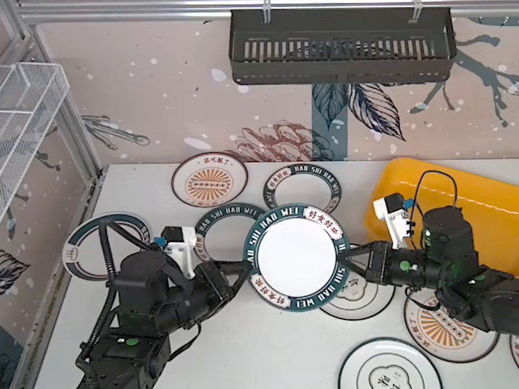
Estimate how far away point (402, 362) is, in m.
0.91
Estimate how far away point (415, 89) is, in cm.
112.4
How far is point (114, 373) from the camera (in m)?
0.57
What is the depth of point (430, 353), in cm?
90.7
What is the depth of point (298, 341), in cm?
93.3
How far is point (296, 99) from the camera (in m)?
1.15
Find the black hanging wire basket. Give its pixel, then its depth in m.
(268, 49), 0.946 m
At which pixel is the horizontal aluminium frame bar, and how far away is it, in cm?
(24, 1), 93.5 cm
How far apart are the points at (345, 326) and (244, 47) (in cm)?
55.8
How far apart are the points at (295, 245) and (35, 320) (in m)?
0.58
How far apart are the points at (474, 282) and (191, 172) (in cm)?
75.2
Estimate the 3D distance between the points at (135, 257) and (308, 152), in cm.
64.8
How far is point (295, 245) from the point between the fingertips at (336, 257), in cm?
7.2
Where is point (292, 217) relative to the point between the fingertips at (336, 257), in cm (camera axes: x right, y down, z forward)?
-7.4, -6.8, 0.7
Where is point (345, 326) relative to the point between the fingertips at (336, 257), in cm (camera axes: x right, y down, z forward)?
2.2, 14.1, 10.7
